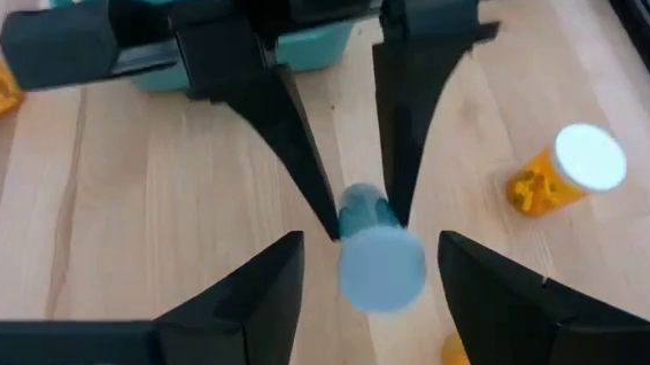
### What distance is there between point column 54, row 230 and point column 341, row 39? (Unit: inches) A rough figure will do.
9

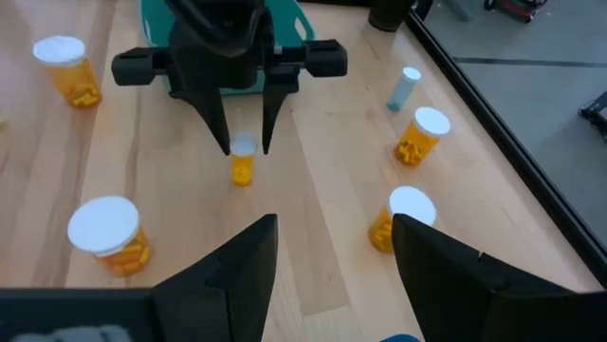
### What distance is there between point column 399, row 148 and point column 302, row 284? (Unit: inches) A rough figure will do.
9

